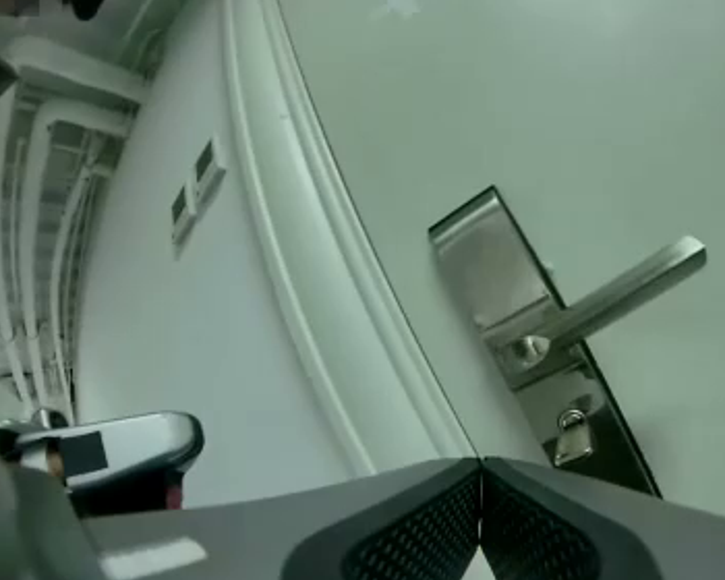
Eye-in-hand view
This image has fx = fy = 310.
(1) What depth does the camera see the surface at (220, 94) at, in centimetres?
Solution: 53.6 cm.
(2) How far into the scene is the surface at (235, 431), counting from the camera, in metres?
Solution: 0.485 m.
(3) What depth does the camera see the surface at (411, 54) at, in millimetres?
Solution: 285 mm.
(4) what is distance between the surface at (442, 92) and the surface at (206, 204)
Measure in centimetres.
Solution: 42.6 cm.
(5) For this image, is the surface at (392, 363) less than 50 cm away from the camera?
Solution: Yes.
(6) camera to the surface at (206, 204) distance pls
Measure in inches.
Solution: 21.0 in.
